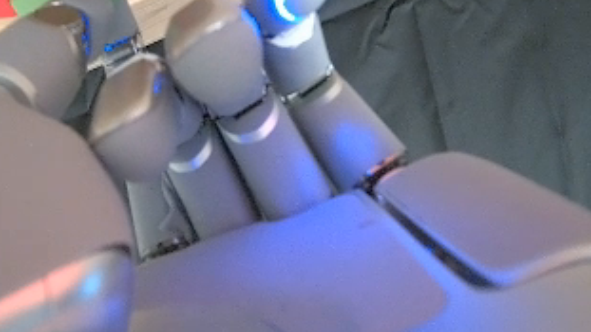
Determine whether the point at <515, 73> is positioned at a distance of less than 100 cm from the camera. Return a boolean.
True
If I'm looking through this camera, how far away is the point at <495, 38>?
I'd estimate 50.7 cm.
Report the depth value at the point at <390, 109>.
Its depth is about 51.8 cm.
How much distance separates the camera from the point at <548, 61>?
Around 50.9 cm.
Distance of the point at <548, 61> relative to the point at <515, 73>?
3.0 cm
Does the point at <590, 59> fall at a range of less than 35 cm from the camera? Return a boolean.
False
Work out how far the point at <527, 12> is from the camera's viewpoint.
It's roughly 50.3 cm from the lens.
